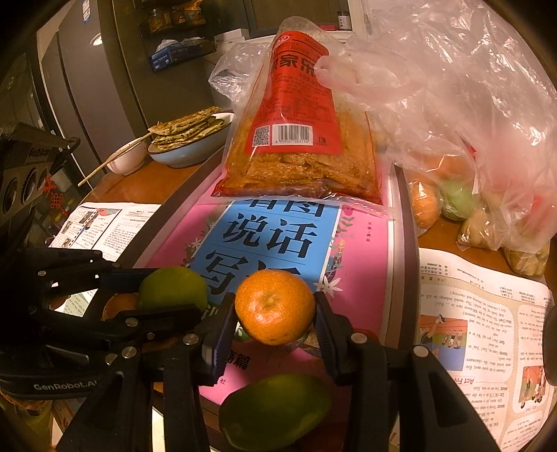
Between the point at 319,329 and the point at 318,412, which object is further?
the point at 319,329

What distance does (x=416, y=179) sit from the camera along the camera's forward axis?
161mm

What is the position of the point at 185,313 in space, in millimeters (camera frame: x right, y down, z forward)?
(-54, 42, 114)

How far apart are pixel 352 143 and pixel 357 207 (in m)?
0.06

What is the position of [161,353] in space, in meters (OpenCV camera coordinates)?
(-0.048, 0.046, 0.072)

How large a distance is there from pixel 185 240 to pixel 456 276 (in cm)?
25.4

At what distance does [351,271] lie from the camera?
5.94 inches

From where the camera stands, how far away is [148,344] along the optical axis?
0.10 metres

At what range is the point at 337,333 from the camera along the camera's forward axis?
0.08 meters

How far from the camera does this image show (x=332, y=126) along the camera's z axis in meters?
0.18

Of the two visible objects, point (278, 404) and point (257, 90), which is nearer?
point (278, 404)

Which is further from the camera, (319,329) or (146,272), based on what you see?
(146,272)

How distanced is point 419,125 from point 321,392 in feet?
0.66

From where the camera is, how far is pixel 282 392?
0.242 ft

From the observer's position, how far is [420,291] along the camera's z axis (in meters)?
0.10

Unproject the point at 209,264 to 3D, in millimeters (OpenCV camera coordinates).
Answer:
(-57, 18, 175)

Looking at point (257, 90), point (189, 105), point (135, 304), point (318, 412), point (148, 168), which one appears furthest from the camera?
point (189, 105)

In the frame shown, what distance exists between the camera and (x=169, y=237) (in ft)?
0.68

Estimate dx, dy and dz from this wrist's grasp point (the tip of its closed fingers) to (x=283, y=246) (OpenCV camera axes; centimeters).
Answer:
(0.5, -3.4, 4.7)

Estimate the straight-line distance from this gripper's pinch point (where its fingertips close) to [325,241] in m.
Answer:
0.07

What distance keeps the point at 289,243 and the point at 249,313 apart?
0.09m

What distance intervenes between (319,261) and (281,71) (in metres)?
0.19

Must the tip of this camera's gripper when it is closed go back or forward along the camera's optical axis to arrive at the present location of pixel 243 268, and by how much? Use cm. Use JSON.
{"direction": "forward", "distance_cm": 3.8}

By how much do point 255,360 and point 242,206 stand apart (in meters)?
0.15

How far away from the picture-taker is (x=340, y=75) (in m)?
0.14

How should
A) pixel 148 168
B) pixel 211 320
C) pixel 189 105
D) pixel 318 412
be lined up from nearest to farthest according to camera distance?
pixel 318 412, pixel 211 320, pixel 148 168, pixel 189 105

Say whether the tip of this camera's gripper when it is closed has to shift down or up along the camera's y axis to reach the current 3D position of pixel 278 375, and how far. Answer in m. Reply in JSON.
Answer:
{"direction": "down", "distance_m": 0.024}
